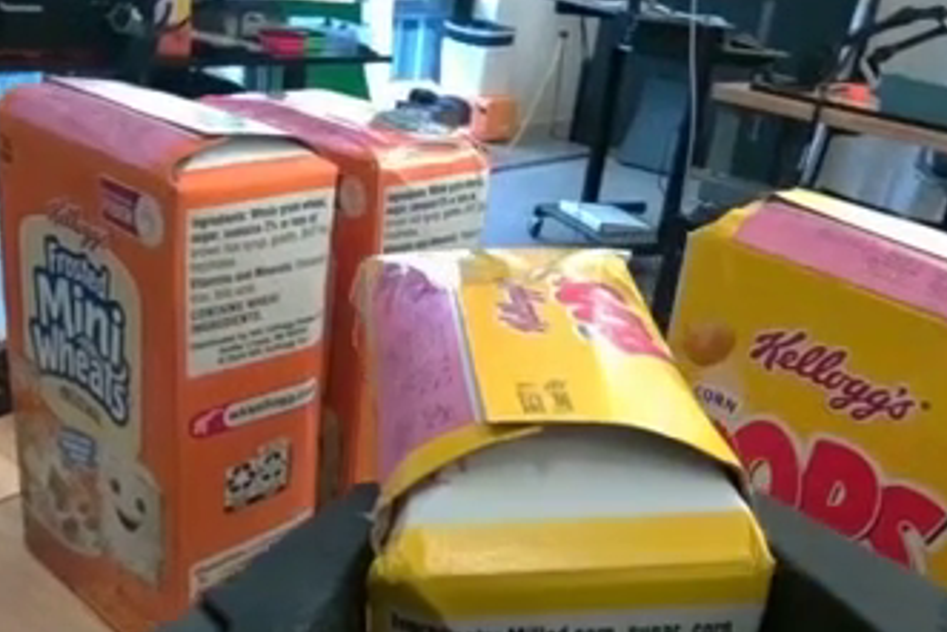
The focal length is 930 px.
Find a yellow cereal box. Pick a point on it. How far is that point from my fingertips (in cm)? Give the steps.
Where the fingertips would meet: at (559, 516), depth ≈ 10.9 cm
Yellow cereal box: at (570, 573), depth ≈ 8.0 cm
Ahead = object depth − fingertip depth = 8.0 − 10.9 = -2.9 cm
Right of the fingertips ≈ -0.2 cm
Down from the fingertips ≈ 0.0 cm
Distance = √(ahead² + right² + down²) = √((-2.9)² + (-0.2)² + 0.0²) = 2.9 cm
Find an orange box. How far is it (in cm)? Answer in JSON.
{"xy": [161, 198], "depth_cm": 17.2}
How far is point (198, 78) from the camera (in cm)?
296.8
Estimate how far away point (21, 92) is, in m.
0.203
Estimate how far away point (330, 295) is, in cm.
21.2
